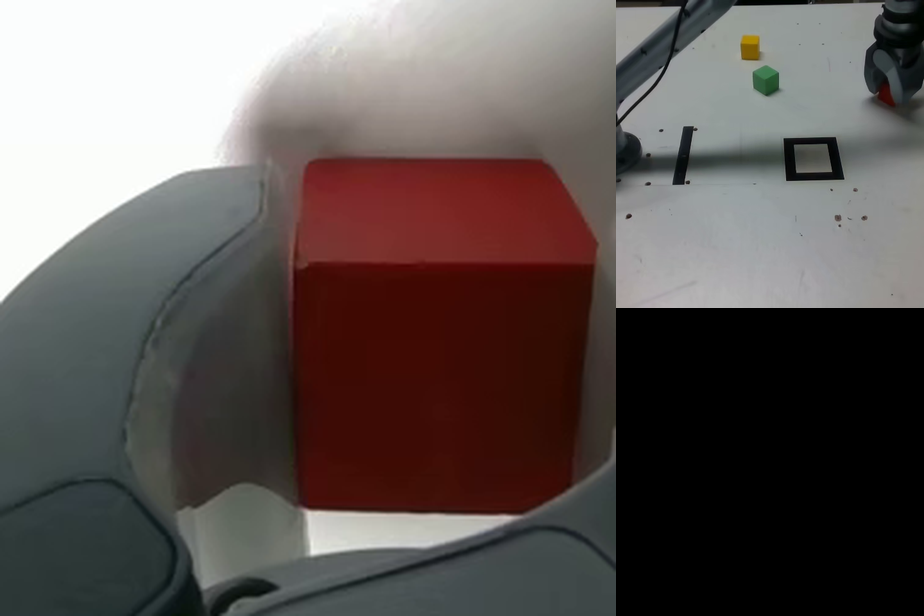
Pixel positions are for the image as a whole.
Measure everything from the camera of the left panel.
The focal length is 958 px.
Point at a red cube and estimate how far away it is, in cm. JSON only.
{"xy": [441, 320], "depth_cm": 11.6}
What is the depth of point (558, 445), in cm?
12.2
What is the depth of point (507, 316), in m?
0.115
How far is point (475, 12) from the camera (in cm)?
14.2
